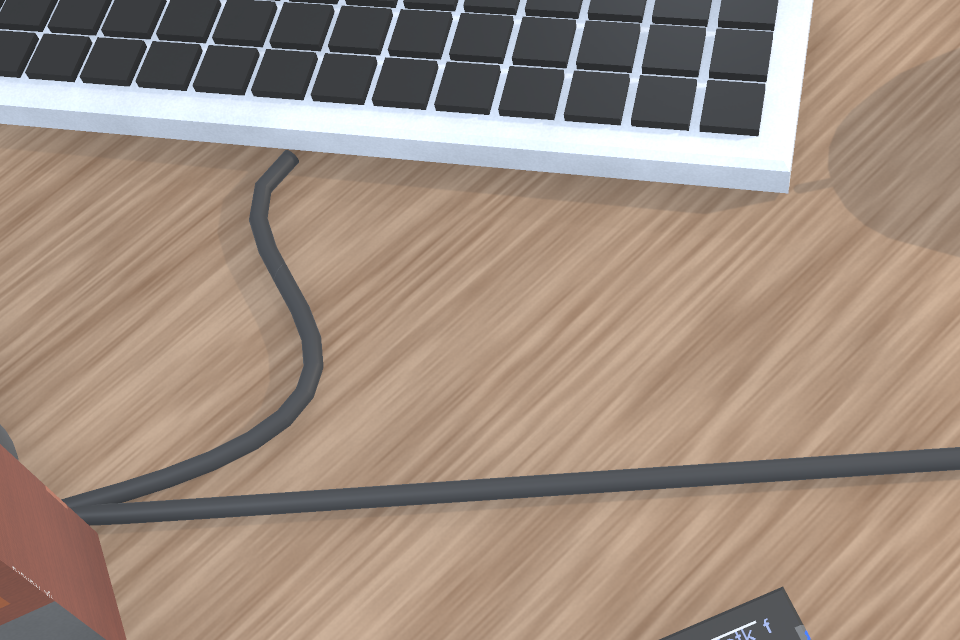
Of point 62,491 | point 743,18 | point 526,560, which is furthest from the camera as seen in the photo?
point 743,18

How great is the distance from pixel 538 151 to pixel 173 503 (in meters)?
0.14

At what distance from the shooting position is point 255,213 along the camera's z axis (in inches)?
15.23

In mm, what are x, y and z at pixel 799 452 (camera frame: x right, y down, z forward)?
(79, 33, 330)

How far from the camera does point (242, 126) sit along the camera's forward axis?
396mm

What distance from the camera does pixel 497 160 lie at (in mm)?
383

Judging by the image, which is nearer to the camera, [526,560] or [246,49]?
[526,560]

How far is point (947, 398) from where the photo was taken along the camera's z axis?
331mm

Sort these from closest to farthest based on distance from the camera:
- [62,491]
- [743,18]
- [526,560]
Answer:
[526,560]
[62,491]
[743,18]

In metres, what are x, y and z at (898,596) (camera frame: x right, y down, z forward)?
(0.097, 0.064, 0.309)

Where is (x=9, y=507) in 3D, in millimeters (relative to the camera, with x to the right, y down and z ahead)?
(-102, 41, 287)

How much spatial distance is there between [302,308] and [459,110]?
73mm

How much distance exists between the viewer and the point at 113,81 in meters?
0.41

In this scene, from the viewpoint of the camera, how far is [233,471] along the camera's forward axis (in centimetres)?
35.2

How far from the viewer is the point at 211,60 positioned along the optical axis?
0.40m

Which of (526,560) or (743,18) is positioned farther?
(743,18)

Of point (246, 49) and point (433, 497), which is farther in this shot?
point (246, 49)

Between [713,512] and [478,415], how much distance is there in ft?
0.22

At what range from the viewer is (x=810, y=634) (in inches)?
12.10

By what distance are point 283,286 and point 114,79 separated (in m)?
0.09

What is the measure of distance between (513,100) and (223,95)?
9.0 centimetres

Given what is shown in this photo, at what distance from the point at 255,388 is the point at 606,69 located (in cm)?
13.5

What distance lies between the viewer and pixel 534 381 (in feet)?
1.15
